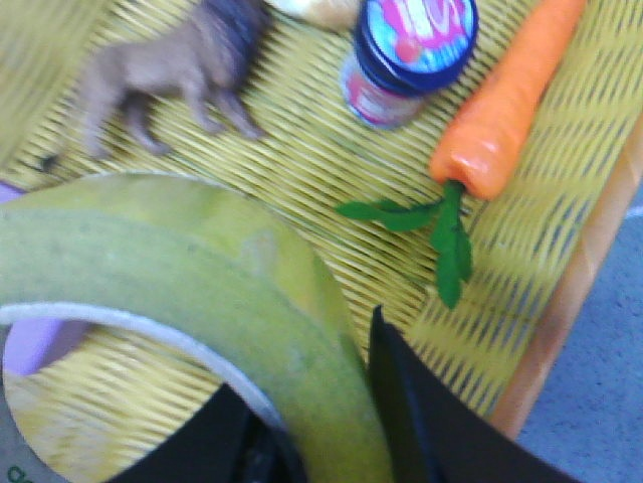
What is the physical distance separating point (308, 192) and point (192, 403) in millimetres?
121

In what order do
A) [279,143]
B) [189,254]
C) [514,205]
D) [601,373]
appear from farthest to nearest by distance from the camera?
1. [601,373]
2. [279,143]
3. [514,205]
4. [189,254]

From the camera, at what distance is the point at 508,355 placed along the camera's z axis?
218 mm

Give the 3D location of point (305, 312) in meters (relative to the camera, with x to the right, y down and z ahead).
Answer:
(-0.002, 0.015, 0.088)

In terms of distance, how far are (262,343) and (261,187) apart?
19.2 centimetres

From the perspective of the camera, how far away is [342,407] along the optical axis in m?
0.087

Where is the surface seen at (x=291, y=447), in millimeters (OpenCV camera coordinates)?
(-5, 37, 86)

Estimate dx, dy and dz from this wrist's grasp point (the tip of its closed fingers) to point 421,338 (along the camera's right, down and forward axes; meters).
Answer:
(0.052, 0.026, 0.146)

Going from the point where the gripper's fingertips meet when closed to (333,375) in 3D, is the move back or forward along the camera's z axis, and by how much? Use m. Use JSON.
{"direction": "back", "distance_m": 0.029}

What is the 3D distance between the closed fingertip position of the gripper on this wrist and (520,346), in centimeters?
13.2

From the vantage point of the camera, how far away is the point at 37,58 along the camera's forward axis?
0.244m

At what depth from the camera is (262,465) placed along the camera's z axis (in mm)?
77

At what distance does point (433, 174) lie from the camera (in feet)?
0.844

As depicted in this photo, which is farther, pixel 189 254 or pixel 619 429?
pixel 619 429

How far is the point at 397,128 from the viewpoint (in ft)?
0.896

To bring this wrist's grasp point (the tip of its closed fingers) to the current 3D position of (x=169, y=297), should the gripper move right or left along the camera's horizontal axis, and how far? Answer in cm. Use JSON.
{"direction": "left", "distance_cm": 2.7}

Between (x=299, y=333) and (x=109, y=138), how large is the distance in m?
0.210

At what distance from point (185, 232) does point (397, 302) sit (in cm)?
20.3

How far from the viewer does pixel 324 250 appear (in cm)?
27.0

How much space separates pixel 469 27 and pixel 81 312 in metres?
0.179

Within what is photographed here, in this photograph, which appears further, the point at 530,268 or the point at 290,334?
the point at 530,268

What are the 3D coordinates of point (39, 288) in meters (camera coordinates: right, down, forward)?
(-0.044, 0.009, 0.078)

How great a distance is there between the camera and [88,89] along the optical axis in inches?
9.19

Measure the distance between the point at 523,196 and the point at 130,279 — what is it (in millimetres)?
214

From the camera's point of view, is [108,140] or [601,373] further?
[601,373]

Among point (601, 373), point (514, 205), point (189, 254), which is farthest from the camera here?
point (601, 373)

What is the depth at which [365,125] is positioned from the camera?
275 millimetres
